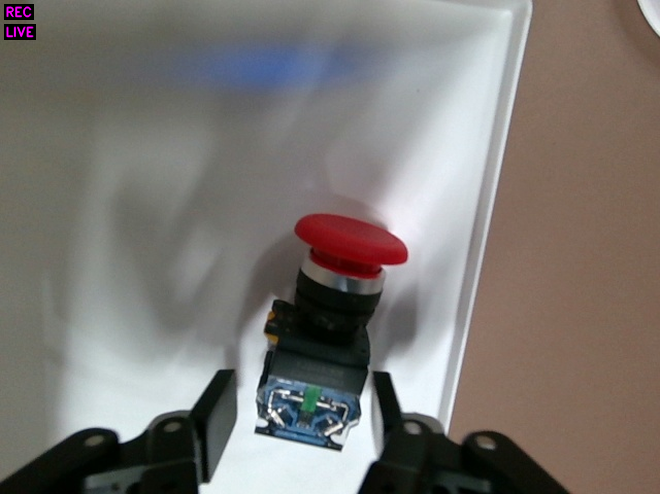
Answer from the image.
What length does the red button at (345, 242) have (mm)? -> 45
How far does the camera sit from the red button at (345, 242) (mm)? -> 153
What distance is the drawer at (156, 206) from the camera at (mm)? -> 173
